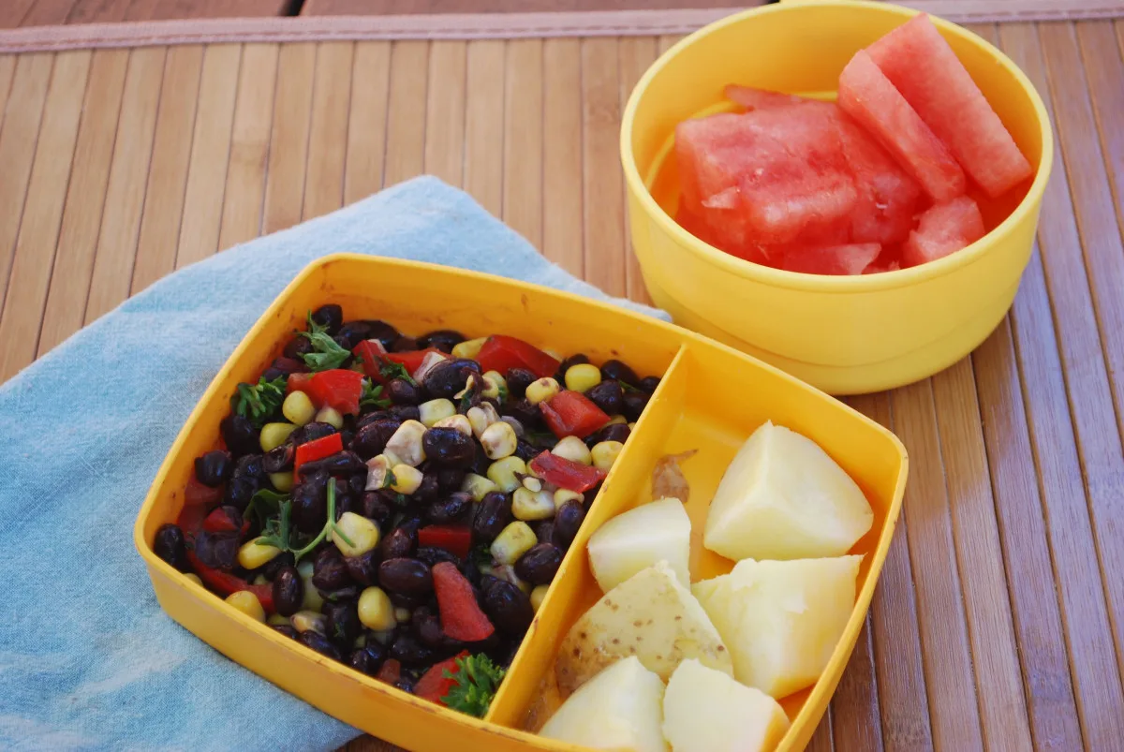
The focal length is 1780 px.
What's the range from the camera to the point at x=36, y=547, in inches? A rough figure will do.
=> 17 in.
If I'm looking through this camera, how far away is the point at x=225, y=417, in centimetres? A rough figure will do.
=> 42 cm.
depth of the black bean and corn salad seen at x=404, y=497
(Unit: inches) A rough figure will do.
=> 16 in.
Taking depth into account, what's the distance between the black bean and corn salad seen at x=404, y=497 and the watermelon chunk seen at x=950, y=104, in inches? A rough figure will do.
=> 7 in.
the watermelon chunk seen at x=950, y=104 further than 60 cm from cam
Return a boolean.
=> False
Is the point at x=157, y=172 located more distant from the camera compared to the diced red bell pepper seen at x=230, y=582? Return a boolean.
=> True
